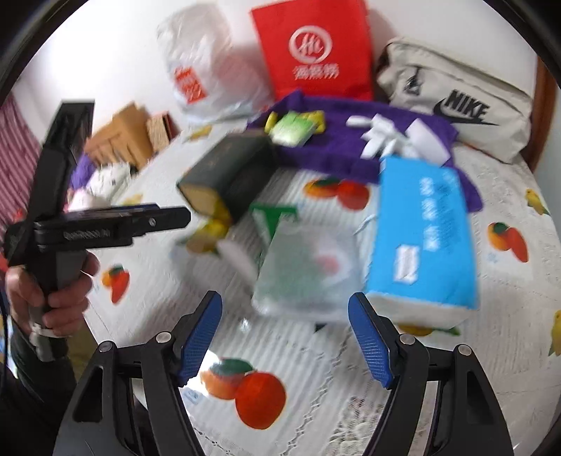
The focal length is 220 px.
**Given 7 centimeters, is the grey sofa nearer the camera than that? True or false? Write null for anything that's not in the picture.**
null

**Where along the depth axis is the blue tissue pack, counting from the camera in cm? Digits only. Write null for anything that's not in the picture.**
14

**How far away does the surface at <373, 222> sit from the point where this was shot in cm? Digits only.**
22

